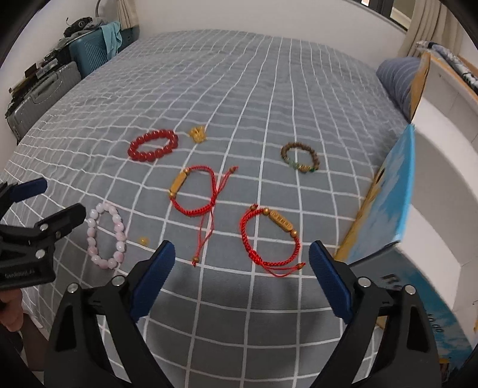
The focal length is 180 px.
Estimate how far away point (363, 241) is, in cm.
12.7
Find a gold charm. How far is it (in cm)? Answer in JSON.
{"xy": [198, 134], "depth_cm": 26.7}
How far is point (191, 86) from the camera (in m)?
0.38
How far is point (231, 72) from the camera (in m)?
0.46
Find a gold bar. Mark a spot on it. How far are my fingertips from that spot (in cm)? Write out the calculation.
Where the fingertips would meet: at (245, 245), depth ≈ 12.9 cm
Gold bar: at (286, 225), depth ≈ 18.9 cm
Ahead = object depth - fingertip depth = 18.9 - 12.9 = 6.0 cm
Right of the fingertips ≈ 4.4 cm
Down from the fingertips ≈ -0.4 cm
Total distance = √(ahead² + right² + down²) = √(6.0² + 4.4² + (-0.4)²) = 7.5 cm
